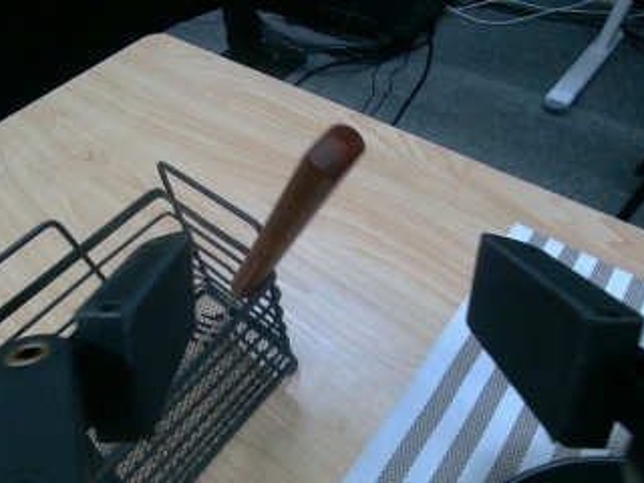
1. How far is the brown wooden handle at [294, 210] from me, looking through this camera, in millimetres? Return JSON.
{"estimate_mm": 114}
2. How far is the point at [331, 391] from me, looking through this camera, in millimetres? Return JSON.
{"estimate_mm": 275}
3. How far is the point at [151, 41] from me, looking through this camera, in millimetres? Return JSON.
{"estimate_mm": 548}
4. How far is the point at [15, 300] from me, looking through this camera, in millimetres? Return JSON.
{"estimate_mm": 169}
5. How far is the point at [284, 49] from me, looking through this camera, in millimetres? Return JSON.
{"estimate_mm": 1621}
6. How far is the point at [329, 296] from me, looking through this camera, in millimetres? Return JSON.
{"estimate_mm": 315}
